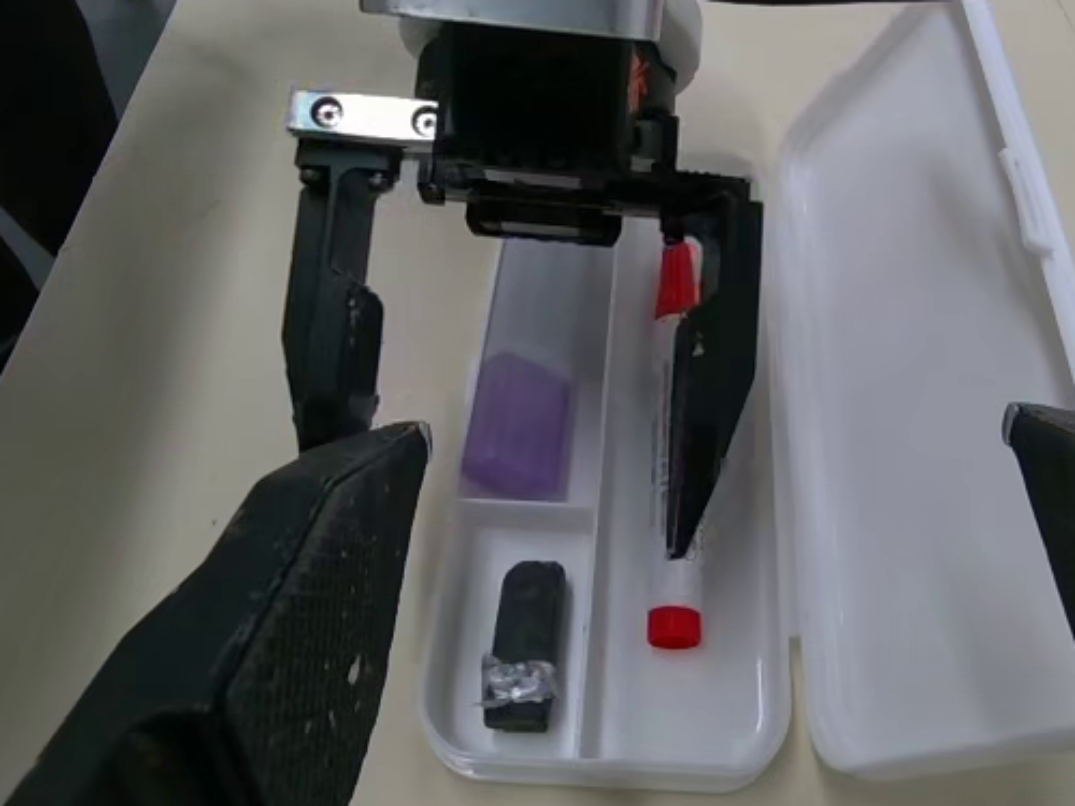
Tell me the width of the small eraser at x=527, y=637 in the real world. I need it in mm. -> Looks like 16 millimeters.
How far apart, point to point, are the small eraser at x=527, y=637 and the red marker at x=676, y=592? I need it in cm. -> The distance is about 3.8 centimeters.
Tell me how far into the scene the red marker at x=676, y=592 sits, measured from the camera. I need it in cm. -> Its depth is about 21.4 centimeters.
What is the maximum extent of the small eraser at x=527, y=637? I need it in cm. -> Looks like 4.1 centimeters.
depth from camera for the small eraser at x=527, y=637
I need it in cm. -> The camera is 20.6 centimeters from the small eraser at x=527, y=637.
